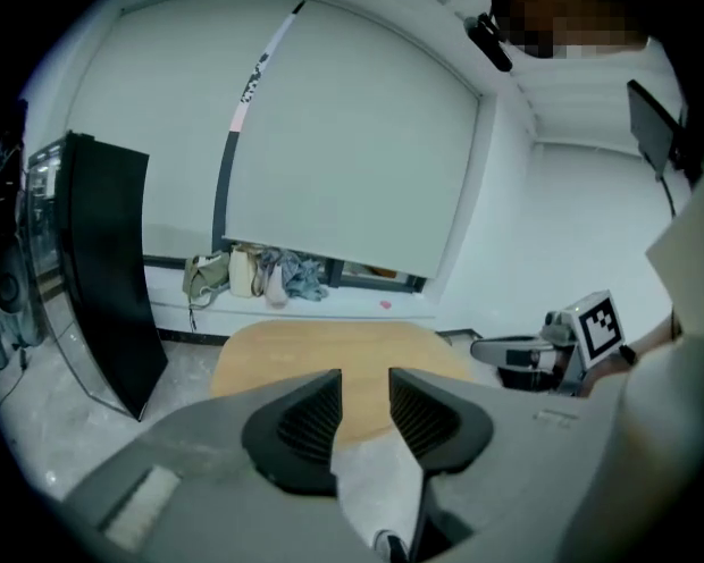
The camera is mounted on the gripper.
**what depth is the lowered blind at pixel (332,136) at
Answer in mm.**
862 mm

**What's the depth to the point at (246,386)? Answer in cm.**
37.0 cm

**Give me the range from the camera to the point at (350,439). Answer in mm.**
314 mm

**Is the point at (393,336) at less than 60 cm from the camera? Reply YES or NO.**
NO

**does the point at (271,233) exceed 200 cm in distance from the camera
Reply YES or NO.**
NO

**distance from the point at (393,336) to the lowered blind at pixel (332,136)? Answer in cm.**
119.3 cm

